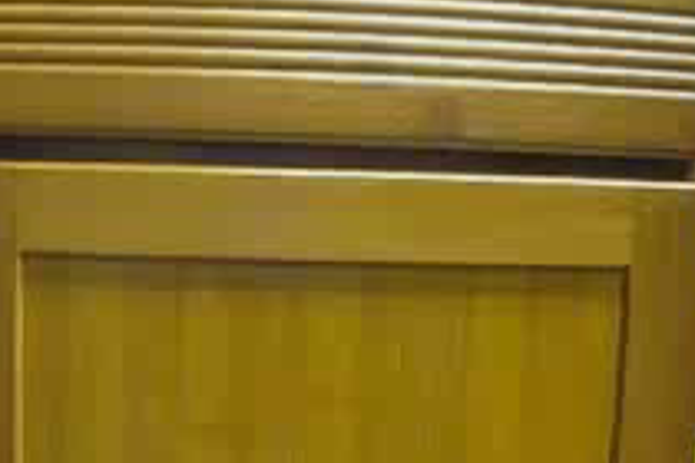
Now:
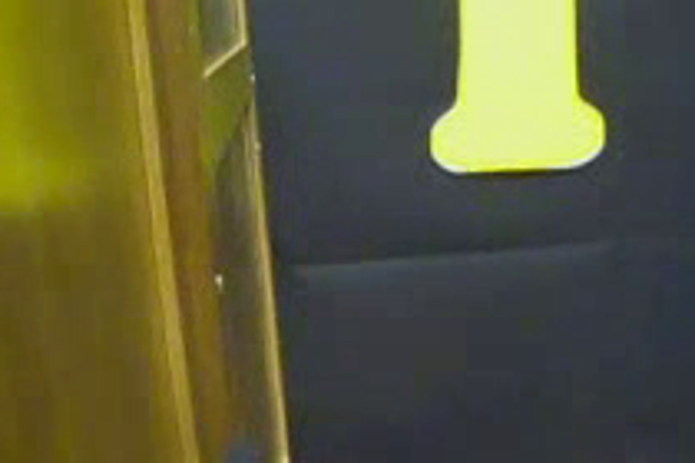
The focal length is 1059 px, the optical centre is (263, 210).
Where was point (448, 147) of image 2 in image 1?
out of view
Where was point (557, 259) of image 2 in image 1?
out of view
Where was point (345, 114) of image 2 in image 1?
hidden
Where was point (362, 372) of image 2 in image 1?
out of view
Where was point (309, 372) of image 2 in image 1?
out of view
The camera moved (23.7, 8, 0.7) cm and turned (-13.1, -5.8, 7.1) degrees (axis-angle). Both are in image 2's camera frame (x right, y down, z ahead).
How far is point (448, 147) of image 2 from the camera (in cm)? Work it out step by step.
Match in image 1: out of view, so can't triangulate
Depth ≈ 97.2 cm
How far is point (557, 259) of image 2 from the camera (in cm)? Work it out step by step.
Match in image 1: out of view, so can't triangulate
Depth ≈ 100.8 cm
